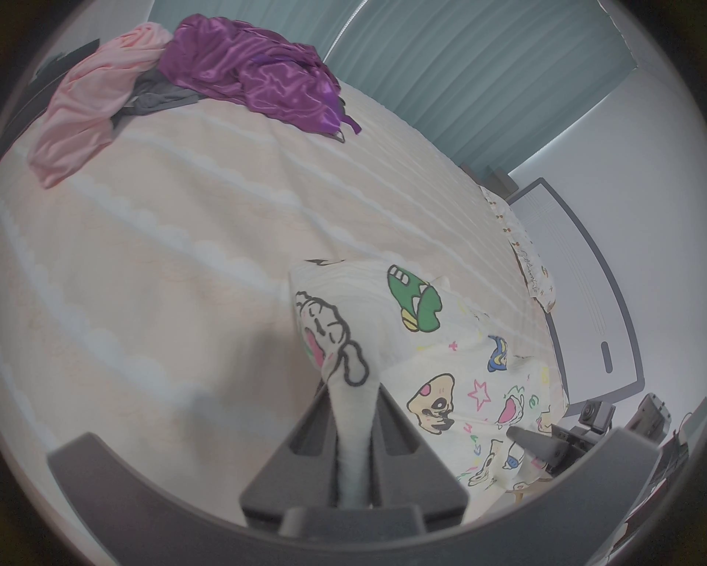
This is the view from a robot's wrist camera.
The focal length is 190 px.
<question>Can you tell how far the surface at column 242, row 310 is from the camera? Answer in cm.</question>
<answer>Approximately 9.9 cm</answer>
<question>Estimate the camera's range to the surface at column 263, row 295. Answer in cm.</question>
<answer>Approximately 11.0 cm</answer>
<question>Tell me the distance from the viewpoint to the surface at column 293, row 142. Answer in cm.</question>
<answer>Approximately 19.9 cm</answer>
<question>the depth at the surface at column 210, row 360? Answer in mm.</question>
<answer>Approximately 79 mm</answer>
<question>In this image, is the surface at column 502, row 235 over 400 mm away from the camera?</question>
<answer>Yes</answer>
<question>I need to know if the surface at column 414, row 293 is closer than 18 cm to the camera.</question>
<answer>Yes</answer>
